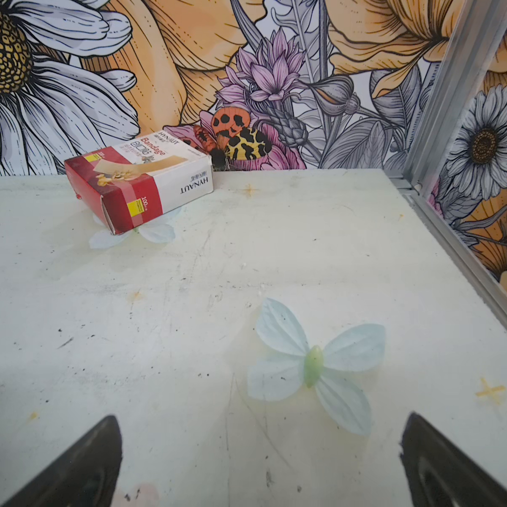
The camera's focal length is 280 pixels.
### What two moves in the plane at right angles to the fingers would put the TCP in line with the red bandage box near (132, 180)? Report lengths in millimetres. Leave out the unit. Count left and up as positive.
132, 30

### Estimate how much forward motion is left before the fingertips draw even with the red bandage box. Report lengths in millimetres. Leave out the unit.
244

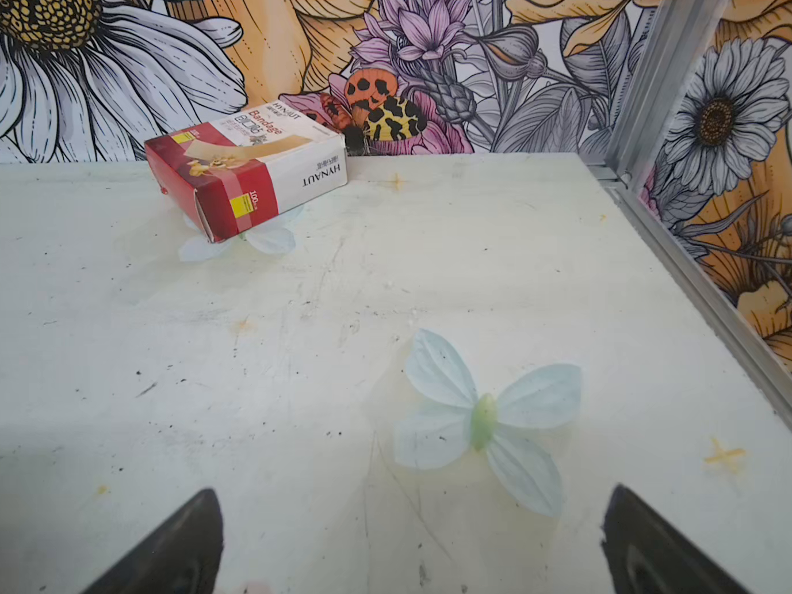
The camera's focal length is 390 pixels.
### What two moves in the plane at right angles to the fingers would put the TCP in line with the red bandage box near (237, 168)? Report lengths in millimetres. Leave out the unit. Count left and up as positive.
132, 30

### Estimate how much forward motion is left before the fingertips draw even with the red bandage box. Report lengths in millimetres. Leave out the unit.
244

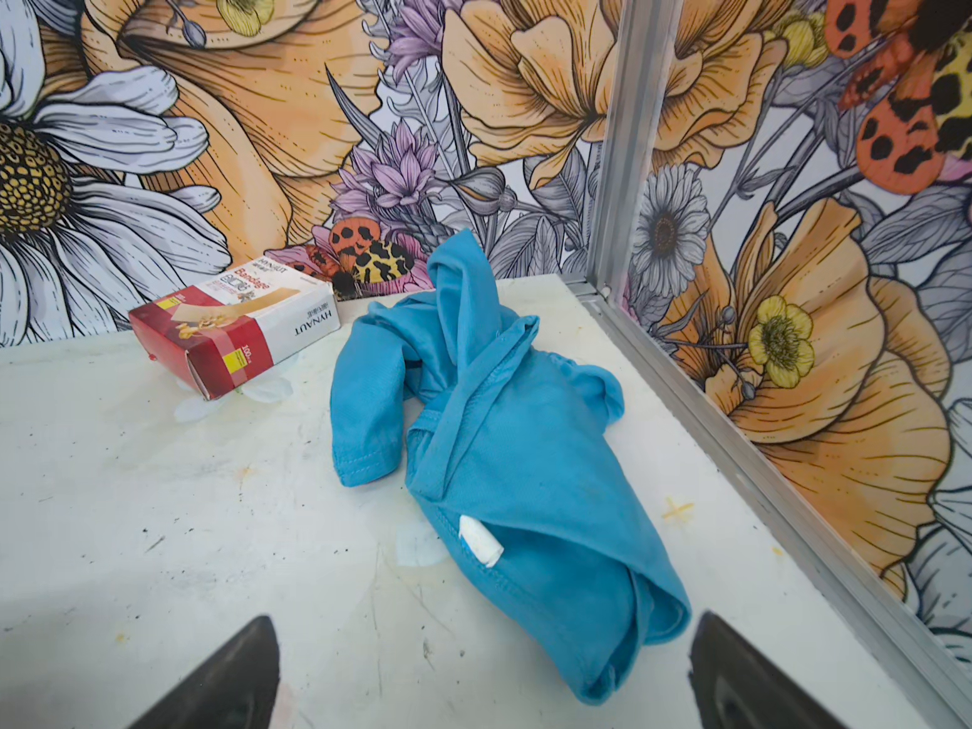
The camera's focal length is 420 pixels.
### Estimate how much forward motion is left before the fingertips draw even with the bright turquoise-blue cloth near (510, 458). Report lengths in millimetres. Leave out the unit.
123

